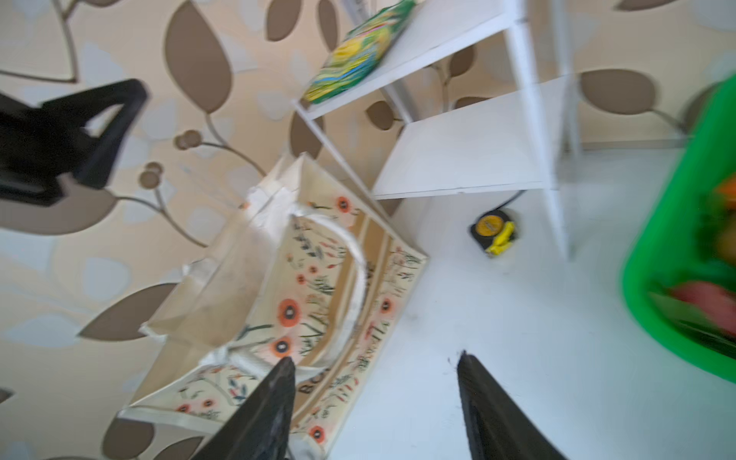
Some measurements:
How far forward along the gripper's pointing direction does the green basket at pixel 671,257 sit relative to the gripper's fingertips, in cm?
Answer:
17.1 cm more.
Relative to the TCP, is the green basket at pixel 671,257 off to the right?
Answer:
yep
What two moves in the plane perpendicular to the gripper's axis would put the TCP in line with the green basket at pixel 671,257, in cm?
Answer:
It's 32.5 cm to the right and 7.1 cm down.
